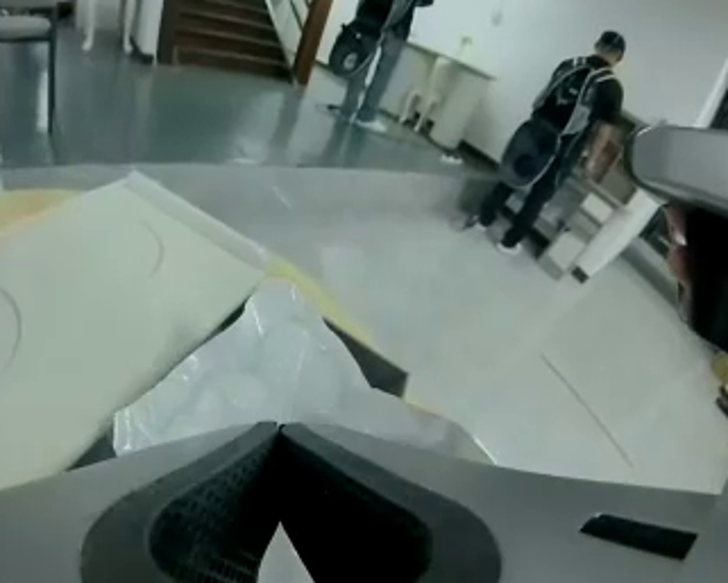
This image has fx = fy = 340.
- How far is the spot at pixel (493, 125) from me, looking through this camera?
Options: 3.03 metres | 10.79 metres | 5.72 metres
- 3.03 metres
- How far is the spot at pixel (327, 205) from me, looking through this camera?
Options: 1.85 metres | 3.83 metres
- 1.85 metres
- How far is the spot at pixel (280, 85) from me, looking through this camera?
Options: 1.56 metres | 4.34 metres | 2.60 metres | 0.93 metres
- 2.60 metres
- How far is the spot at pixel (413, 366) from me, looking through this camera?
Options: 0.79 metres | 0.44 metres | 0.24 metres | 1.41 metres
- 1.41 metres
- How far is the spot at pixel (522, 144) from me, looking through this camera?
Options: 2.21 metres | 3.50 metres | 1.39 metres
- 2.21 metres
- How far is the spot at pixel (438, 284) from me, looking through this camera?
Options: 3.68 metres | 0.98 metres | 1.90 metres | 0.50 metres
- 1.90 metres
- Tell me the distance from the viewpoint to the spot at pixel (563, 398).
Options: 0.97 metres | 1.68 metres | 2.91 metres | 0.56 metres
- 1.68 metres
- Not the pixel distance, the real one: how far is the spot at pixel (522, 144) from the spot at pixel (563, 398)?
Options: 7.64 metres | 16.75 metres | 1.59 metres | 3.48 metres
- 1.59 metres
